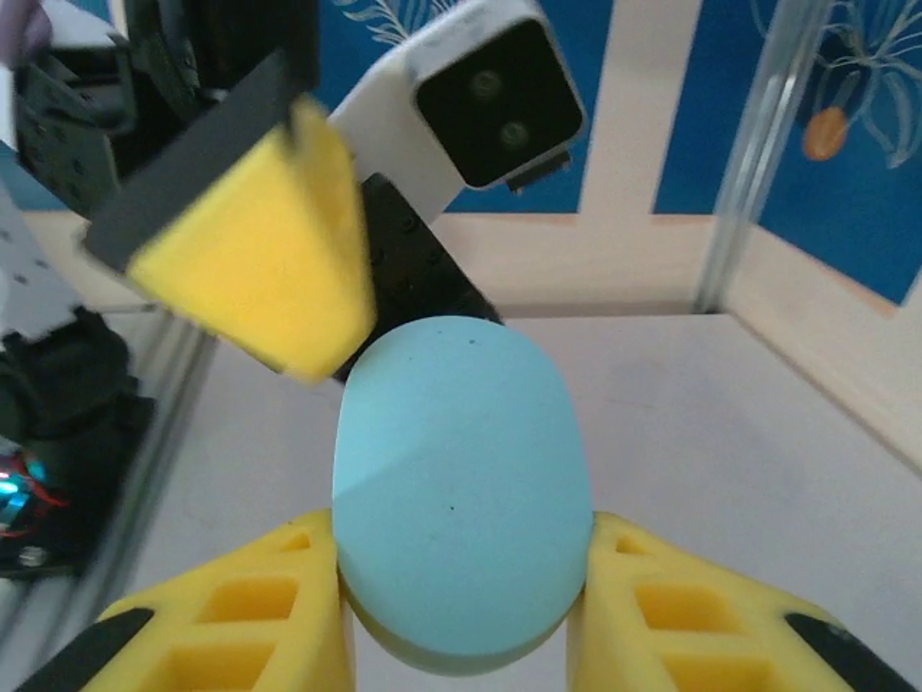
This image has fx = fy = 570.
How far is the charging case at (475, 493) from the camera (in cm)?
8.9
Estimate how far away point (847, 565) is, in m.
0.452
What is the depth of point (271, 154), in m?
0.094
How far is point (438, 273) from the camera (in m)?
0.185
